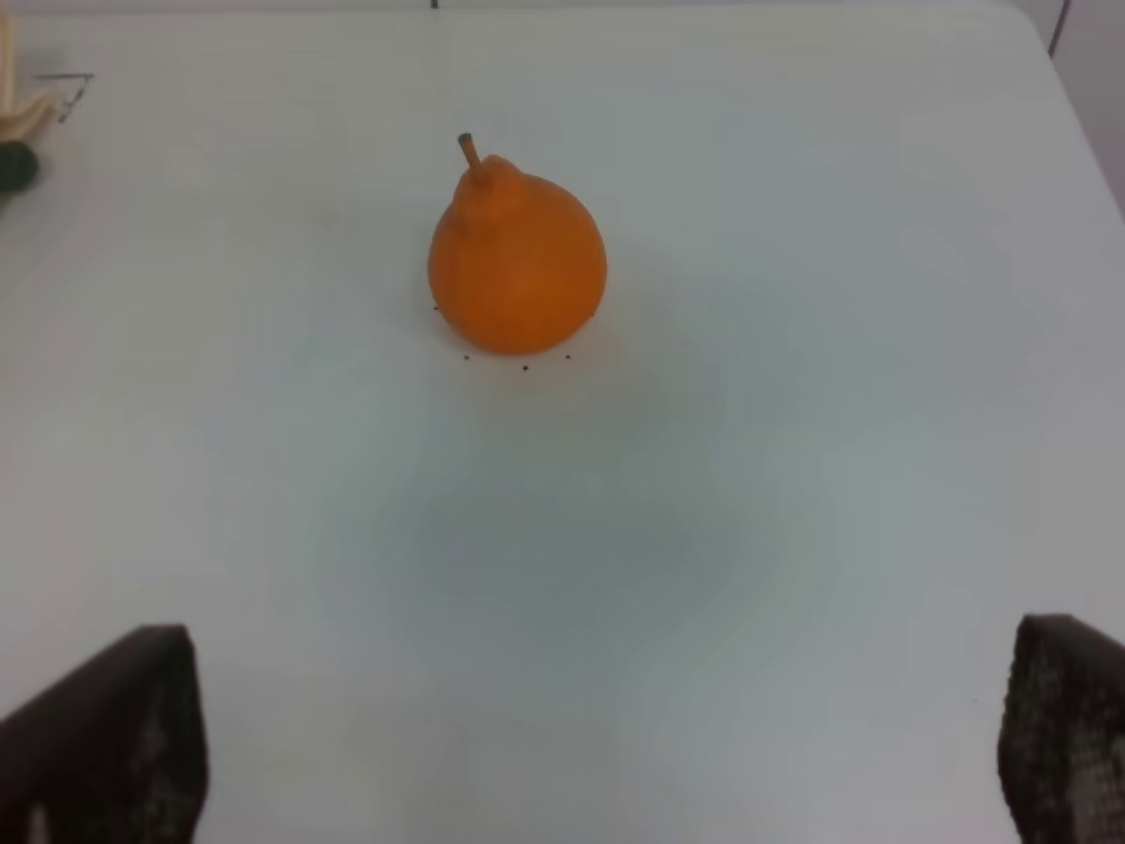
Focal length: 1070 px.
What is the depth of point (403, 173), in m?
0.568
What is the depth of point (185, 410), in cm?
45.8
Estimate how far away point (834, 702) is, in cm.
37.3
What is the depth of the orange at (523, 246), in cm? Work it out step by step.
True size ≈ 7.6 cm
Edge pixels: (495, 352), (541, 180)
Size in the image = sqrt((541 - 495)^2 + (352 - 180)^2) = 178 px
Depth = focal length * true size / size in the image = 1070 * 7.6 / 178 = 45.7 cm
